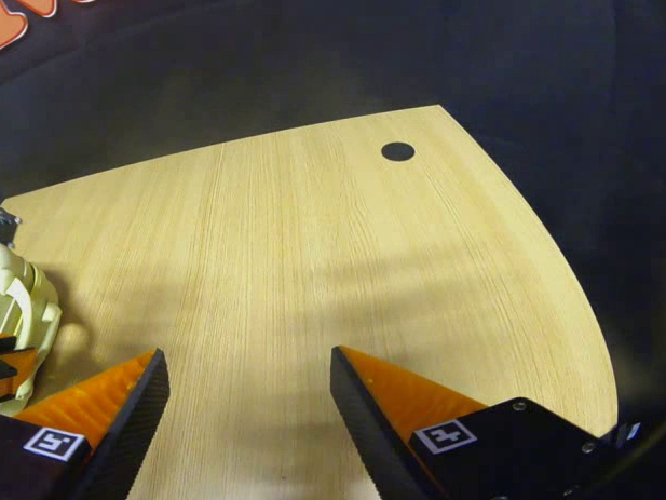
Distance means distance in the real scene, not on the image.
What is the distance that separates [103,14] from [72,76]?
0.482ft

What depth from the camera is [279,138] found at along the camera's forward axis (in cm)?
61.5

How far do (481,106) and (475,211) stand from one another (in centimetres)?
33.7

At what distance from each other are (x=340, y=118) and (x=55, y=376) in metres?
0.68

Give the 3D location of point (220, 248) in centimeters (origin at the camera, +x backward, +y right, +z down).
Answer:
(-45.7, -15.2, 0.0)

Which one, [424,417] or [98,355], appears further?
[98,355]

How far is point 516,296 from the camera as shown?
0.36 meters

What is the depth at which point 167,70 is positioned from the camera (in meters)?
0.45

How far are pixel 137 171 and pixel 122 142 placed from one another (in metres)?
0.08

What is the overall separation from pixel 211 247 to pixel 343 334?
232mm

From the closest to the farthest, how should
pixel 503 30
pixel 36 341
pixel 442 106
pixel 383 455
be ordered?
pixel 383 455 → pixel 36 341 → pixel 503 30 → pixel 442 106

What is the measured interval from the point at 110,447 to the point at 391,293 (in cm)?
34.5

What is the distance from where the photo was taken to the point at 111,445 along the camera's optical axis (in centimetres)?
7.0

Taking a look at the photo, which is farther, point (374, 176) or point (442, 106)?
point (442, 106)

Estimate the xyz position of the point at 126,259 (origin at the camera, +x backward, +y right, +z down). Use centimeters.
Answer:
(-45.6, -30.5, 2.4)

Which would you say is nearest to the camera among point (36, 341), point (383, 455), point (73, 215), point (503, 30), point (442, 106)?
point (383, 455)

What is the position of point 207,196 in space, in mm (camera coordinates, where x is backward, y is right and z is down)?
(-533, -203, -99)

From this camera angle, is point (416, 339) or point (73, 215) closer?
point (416, 339)

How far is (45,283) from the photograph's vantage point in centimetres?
36.5

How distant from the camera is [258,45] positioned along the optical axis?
0.45 meters

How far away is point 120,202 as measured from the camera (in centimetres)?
54.7

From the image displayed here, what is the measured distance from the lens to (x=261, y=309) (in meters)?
0.39

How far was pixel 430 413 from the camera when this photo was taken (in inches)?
4.00
